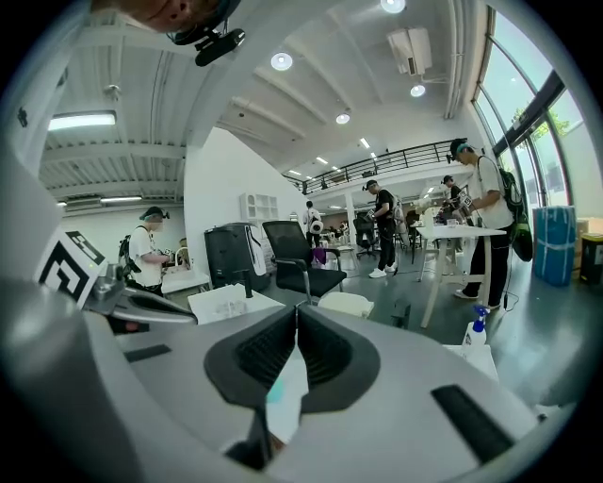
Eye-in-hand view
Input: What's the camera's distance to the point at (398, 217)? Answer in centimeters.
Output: 190 cm
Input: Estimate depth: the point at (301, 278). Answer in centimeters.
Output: 114 cm
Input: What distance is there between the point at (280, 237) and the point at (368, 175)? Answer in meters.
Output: 5.46 m
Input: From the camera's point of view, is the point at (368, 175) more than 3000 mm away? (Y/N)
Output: Y
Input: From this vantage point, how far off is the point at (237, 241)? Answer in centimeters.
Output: 178 cm
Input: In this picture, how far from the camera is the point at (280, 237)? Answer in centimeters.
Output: 129 cm
